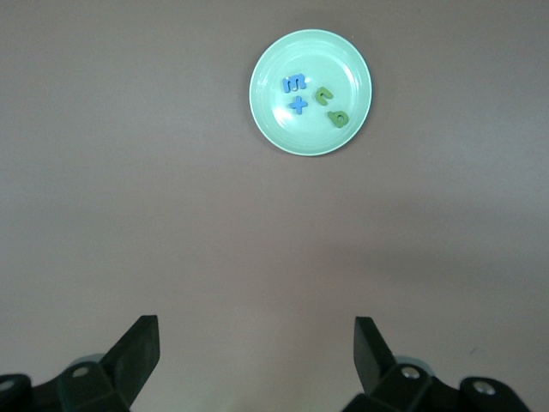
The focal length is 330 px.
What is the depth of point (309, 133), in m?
0.573
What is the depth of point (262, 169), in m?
0.593
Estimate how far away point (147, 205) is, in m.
0.623
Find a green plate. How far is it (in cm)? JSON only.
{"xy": [311, 81], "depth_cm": 55.9}
